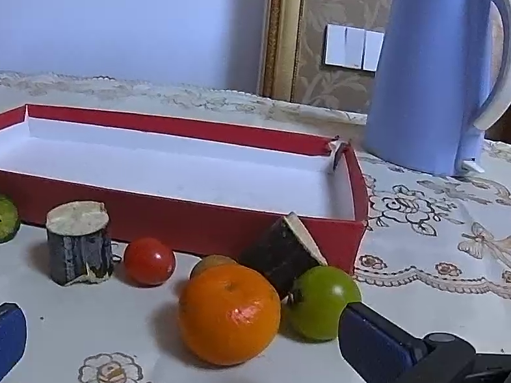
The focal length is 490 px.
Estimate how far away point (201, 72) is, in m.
1.131
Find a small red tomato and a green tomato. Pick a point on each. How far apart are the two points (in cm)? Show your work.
Small red tomato: pixel (150, 261), depth ≈ 24.4 cm
Green tomato: pixel (322, 302), depth ≈ 20.3 cm
Gap in the image plane ≈ 7.9 cm
Depth gap = 24.4 - 20.3 = 4.1 cm
Total distance = √(gap in the image plane² + depth gap²) = √(7.9² + 4.1²) = 8.9 cm
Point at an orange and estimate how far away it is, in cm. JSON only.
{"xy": [229, 315], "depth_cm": 18.5}
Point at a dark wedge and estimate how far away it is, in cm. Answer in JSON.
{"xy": [283, 253], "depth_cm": 22.5}
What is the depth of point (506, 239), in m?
0.329
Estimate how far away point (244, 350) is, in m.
0.186
